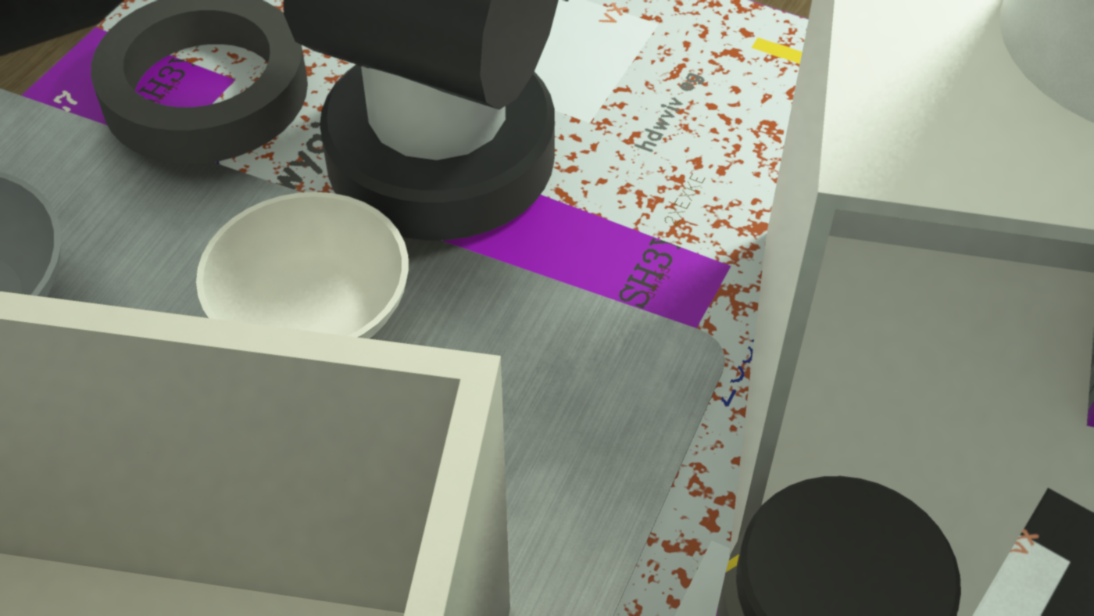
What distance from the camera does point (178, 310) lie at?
64.3 cm

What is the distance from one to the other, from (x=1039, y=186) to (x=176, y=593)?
0.365 m

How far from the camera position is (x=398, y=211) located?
0.653m

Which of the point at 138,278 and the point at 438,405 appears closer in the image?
the point at 438,405

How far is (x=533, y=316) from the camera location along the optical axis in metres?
0.642

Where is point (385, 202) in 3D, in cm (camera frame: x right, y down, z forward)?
(-7.7, -5.0, 65.1)

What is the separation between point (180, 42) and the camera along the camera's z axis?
0.753 meters

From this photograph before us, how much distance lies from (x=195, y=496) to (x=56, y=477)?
53 mm

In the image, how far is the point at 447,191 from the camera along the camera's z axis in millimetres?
644

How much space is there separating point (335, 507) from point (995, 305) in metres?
0.333

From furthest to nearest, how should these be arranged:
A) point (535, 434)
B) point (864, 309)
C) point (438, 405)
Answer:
point (864, 309)
point (535, 434)
point (438, 405)

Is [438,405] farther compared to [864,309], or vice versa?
[864,309]

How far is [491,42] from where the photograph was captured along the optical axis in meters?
0.580

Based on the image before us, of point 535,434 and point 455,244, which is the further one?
point 455,244

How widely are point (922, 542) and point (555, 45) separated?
406 mm

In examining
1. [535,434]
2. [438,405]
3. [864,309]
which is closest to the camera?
[438,405]

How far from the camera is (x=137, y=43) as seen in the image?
73.0cm

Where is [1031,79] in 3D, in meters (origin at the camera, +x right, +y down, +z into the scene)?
(0.140, -0.066, 0.396)

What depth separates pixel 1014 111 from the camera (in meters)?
0.389

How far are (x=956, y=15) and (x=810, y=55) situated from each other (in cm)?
9.9

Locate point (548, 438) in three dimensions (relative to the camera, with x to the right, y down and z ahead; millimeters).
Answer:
(1, 57, 600)

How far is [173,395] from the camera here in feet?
1.457

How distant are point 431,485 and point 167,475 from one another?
0.099m
